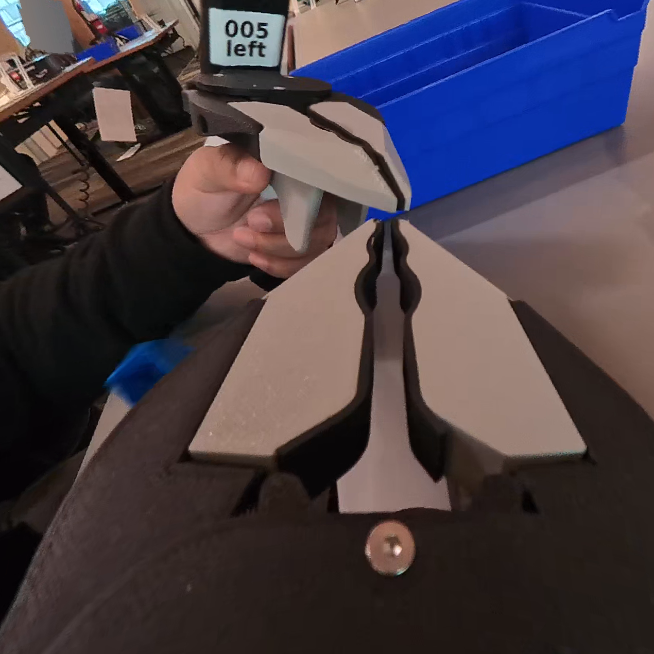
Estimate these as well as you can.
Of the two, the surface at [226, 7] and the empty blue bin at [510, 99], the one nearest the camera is the surface at [226, 7].
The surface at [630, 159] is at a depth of 27.7 centimeters.
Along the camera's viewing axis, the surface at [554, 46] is 24.7 centimeters out.
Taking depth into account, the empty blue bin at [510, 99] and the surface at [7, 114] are 224.6 centimeters apart.
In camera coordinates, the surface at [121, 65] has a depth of 357.0 centimeters.
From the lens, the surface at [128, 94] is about 354.1 centimeters away.
